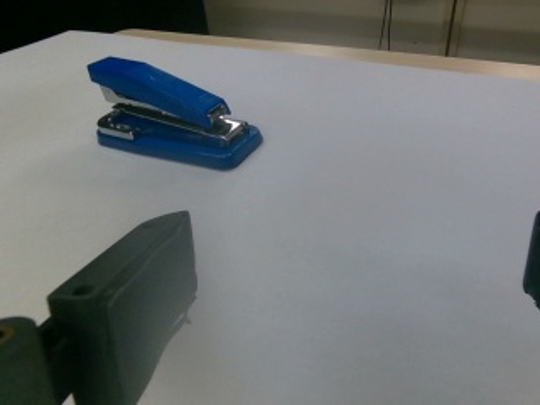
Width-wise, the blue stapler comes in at 2 inches.
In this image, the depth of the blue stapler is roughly 11 inches.
